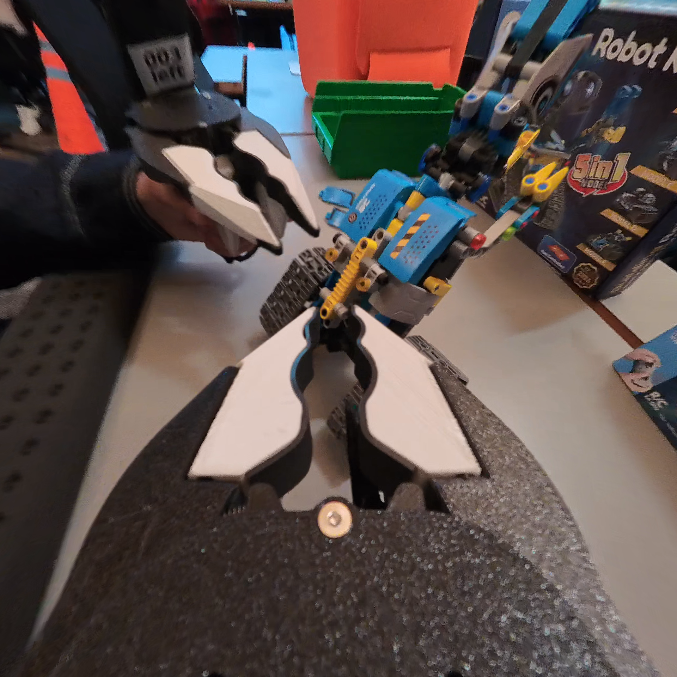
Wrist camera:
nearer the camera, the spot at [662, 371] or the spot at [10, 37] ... the spot at [662, 371]
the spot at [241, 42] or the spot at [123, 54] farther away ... the spot at [241, 42]
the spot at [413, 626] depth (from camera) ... 0.040 m
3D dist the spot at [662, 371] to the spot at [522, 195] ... 0.218 m
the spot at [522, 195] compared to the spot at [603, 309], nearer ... the spot at [522, 195]
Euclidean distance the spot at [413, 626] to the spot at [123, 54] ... 0.296 m
